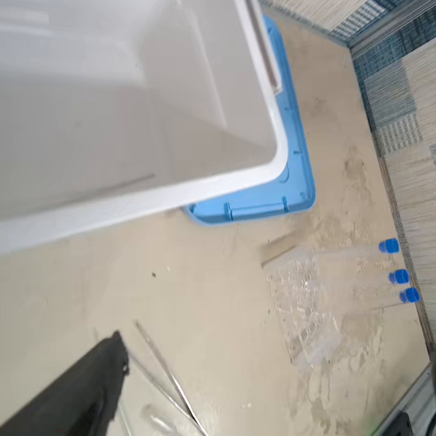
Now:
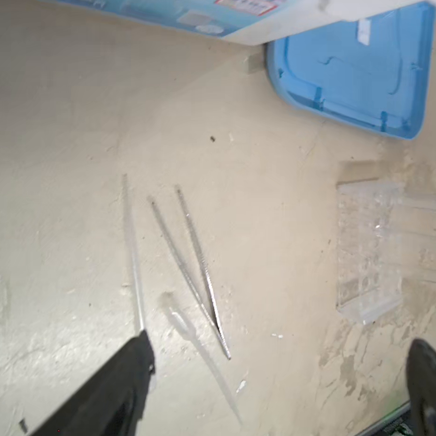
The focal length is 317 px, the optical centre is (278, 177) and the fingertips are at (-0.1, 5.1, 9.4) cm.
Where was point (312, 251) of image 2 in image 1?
[256, 324]
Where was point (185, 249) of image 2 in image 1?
[152, 366]
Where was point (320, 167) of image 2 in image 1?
[244, 258]
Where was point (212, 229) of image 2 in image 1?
[170, 342]
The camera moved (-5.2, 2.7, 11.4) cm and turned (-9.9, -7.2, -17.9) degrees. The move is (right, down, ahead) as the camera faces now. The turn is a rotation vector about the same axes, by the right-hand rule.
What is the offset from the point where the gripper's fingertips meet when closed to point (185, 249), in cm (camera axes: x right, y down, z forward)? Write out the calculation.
In image 1: (152, 366)
Lens distortion: small, but non-square pixels can throw off triangulation
Depth by eye ≈ 24.0 cm
Right of the camera ≈ -7.1 cm
Down from the camera ≈ 5.1 cm
From the fingertips = (right, down, depth) - fingertips = (-7.1, 5.1, 24.0) - (-0.1, 5.1, 9.4) = (-7.0, 0.0, 14.6) cm
Between the fingers? no
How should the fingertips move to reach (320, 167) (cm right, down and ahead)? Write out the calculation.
In image 1: (244, 258)
Lens distortion: small
Without the rotation = (244, 258) rotated by (9.9, 7.2, 17.9) degrees = (270, 194)
Disparity in x = 270 - 320 = -50 px
Pixels from centre = 270 - 278 = -8 px
Depth = (focal length × move right - pixels from centre × move ahead) / disparity = (317 × (-5.2) - (-8) × 11.4) / (-50) = (-1648.4 - (-91.2)) / (-50) = -1557.2 / (-50) = 31.1 cm
Right of the camera = (x - centre x) × depth / focal length = (320 - 278) × 31.1 / 317 = 4.1 cm
Down from the camera = (y - centre y) × depth / focal length = (167 - 177) × 31.1 / 317 = -1.0 cm
From the fingertips = (right, down, depth) - fingertips = (4.1, -1.0, 31.1) - (-0.1, 5.1, 9.4) = (4.2, -6.1, 21.7) cm
Between the fingers? no
